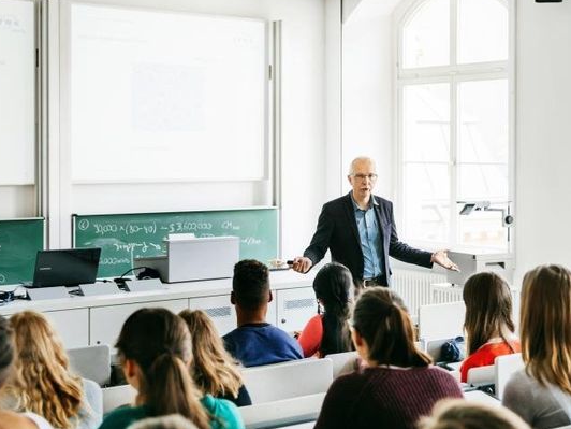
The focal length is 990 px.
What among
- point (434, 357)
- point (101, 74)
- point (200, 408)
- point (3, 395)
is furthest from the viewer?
point (101, 74)

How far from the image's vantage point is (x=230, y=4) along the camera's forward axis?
26.4 feet

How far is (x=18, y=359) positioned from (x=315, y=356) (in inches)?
61.4

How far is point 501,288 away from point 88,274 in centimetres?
298

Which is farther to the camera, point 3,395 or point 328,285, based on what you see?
point 328,285

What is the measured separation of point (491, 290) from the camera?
12.2 feet

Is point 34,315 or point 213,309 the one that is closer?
point 34,315

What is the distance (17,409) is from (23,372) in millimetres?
120

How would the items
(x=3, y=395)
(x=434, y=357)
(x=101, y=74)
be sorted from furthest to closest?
(x=101, y=74) → (x=434, y=357) → (x=3, y=395)

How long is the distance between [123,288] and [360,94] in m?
3.23

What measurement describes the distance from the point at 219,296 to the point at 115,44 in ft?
7.69

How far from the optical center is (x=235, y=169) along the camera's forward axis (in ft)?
26.5

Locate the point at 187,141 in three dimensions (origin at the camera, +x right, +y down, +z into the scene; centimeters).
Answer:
(-76, -57, 783)

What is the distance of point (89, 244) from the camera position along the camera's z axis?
24.2ft

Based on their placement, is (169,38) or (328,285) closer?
(328,285)

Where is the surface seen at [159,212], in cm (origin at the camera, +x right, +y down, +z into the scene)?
(-96, -2, 767)

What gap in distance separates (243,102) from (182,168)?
752mm

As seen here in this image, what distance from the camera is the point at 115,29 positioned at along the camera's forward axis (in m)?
7.44

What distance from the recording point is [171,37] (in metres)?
7.70

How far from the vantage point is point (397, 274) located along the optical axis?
807cm

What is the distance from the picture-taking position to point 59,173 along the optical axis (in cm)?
723

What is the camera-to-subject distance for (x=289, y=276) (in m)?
6.77

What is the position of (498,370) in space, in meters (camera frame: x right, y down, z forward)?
(0.72, 0.53, 3.32)
